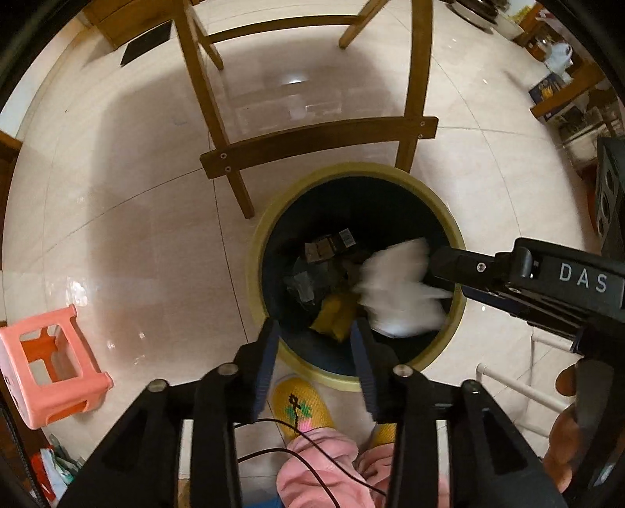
Q: What's the distance to the spot at pixel 155,199 from the camera position? Tell me briefly.
A: 46.0 cm.
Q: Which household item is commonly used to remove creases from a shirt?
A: A clothes iron
Q: What depth would a depth sensor at the camera report for the spot at pixel 313,158? Answer in a sentence.
A: The depth is 47.4 cm.
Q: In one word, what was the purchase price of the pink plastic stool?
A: Unknown
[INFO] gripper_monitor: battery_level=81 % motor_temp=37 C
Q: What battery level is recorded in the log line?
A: 81 %
Q: From the viewpoint of this shot, is the point located at 313,145 under 40 cm away?
A: Yes.
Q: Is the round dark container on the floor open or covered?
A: The container is open at the top, with its contents visible.
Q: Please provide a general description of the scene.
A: The photo looks down on an indoor tiled floor, where a round dark bin with a yellowish rim holds several discarded-looking items and a blurred white object. A wooden frame stands beyond the bin, and a pink plastic stool is at the left. Black gripper parts occupy the foreground, and a person in pink trousers and yellow footwear is partly visible below.
